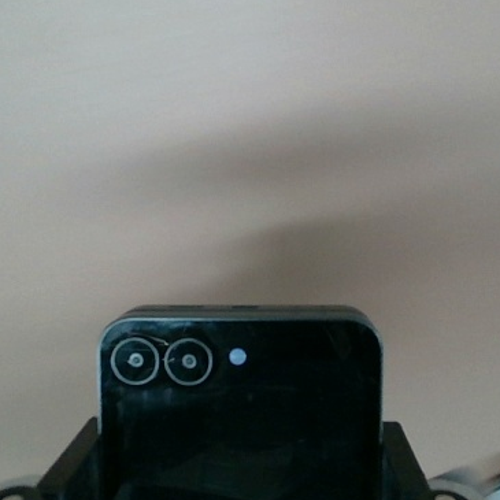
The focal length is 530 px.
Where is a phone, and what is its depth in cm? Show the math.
Pixel: (241, 410)
Edges: (100, 433), (380, 433)
Size in pixels = 380 - 100 = 280 px
True size ≈ 7.1 cm
Distance from the camera = focal length × true size / size in pixels = 530 × 7.1 / 280 = 13.4 cm
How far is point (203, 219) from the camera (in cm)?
29.0
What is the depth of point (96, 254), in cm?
29.1
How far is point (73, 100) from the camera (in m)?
0.266
